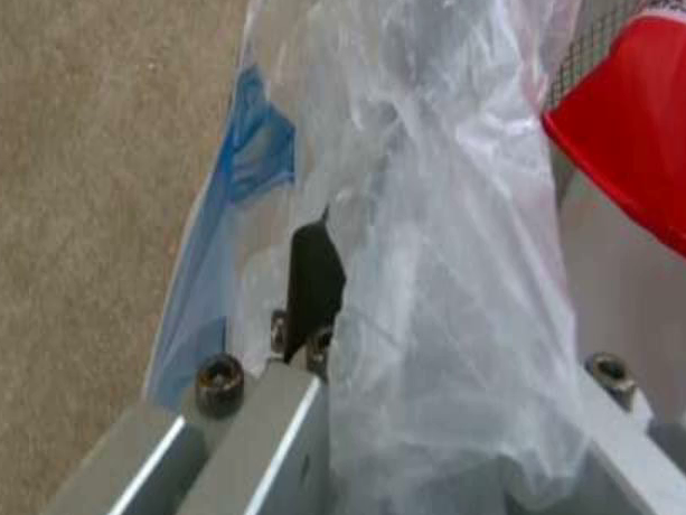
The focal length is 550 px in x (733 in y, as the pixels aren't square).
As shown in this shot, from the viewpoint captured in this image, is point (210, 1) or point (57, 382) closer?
point (57, 382)

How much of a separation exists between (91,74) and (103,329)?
184 mm

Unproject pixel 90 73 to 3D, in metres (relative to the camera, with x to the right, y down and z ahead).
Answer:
(-0.225, -0.123, 0.474)

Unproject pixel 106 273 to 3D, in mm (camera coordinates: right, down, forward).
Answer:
(-180, 9, 415)

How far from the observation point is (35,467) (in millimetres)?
364

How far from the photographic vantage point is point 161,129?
464 millimetres

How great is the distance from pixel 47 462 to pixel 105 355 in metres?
0.064

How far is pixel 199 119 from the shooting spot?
471 millimetres

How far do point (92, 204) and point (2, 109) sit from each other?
109 mm

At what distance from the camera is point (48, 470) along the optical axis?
0.364 m

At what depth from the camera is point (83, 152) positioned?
0.447 metres

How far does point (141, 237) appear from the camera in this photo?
1.404ft

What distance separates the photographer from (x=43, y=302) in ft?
1.315

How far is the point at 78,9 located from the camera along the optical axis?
1.630 ft

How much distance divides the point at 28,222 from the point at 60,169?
41 millimetres

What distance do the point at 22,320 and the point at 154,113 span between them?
0.541 feet

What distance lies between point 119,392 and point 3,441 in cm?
7.7

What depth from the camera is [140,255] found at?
423 mm

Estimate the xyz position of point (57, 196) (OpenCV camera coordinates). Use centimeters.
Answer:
(-22.9, -3.7, 43.1)
